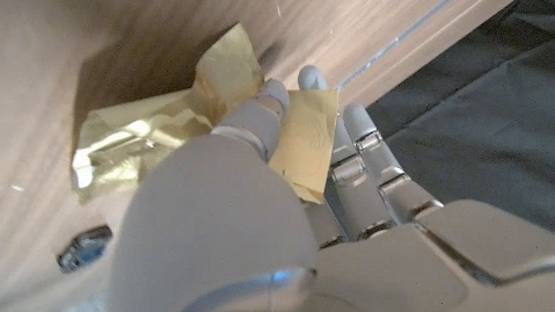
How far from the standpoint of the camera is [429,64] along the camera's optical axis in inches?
19.96

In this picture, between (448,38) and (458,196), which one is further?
(458,196)

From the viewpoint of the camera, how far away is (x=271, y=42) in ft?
0.49

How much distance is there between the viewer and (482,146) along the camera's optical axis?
460 mm

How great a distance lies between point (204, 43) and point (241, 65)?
20 mm

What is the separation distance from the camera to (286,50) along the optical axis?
6.43 inches

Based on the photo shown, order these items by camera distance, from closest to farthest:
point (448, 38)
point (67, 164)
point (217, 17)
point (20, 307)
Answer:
point (217, 17)
point (67, 164)
point (20, 307)
point (448, 38)

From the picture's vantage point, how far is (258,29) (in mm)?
133

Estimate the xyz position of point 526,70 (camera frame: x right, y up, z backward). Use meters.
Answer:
(0.438, 0.138, -0.430)

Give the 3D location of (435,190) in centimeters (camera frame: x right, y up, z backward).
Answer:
(32.6, -6.6, -50.1)

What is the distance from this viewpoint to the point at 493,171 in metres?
0.45

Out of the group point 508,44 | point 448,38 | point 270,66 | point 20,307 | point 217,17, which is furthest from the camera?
point 508,44

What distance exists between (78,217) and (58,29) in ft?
0.53

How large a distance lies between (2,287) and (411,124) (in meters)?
0.61

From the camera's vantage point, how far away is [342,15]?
6.50 inches

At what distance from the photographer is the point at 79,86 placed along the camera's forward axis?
0.10 m

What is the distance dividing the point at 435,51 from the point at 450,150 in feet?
0.59

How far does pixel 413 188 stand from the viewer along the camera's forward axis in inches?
4.39

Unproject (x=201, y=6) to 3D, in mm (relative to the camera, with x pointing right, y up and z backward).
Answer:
(-28, 50, -104)

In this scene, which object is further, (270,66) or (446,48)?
(446,48)

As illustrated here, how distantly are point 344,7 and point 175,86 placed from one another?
106mm

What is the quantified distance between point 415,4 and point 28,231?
319 millimetres

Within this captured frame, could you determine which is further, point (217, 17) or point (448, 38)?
point (448, 38)
